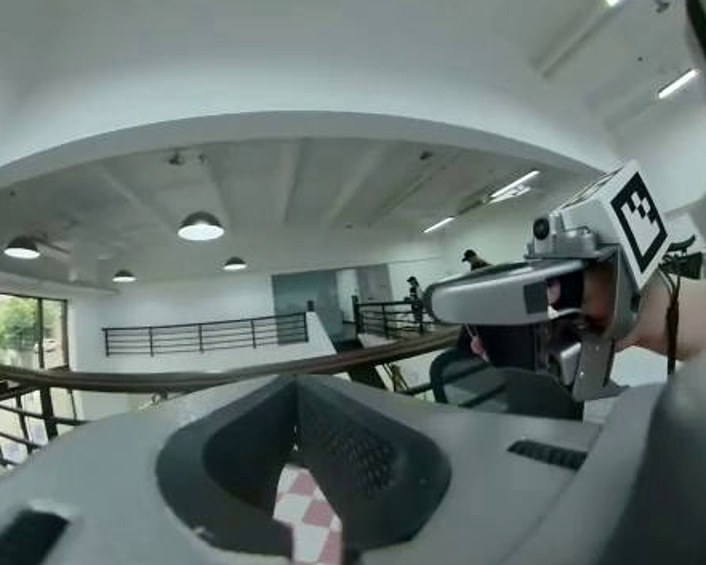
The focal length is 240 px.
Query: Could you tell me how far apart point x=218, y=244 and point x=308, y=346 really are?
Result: Around 12.3 feet.
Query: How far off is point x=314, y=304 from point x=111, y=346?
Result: About 18.9 feet, straight-line.
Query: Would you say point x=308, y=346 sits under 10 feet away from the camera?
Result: No
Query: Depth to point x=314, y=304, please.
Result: Point x=314, y=304 sits about 22.6 feet away.
